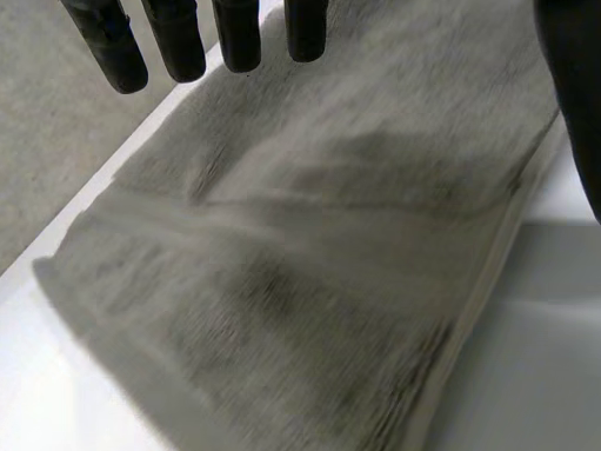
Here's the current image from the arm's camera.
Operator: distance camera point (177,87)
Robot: 26.9 inches
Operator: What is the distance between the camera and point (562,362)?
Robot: 5.1 inches
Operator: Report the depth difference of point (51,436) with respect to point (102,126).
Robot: -15.2 inches
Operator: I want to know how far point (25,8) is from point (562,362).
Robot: 26.8 inches
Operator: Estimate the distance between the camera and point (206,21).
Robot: 27.5 inches
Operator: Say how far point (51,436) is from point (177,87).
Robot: 21.1 inches
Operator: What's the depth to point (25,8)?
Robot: 22.6 inches
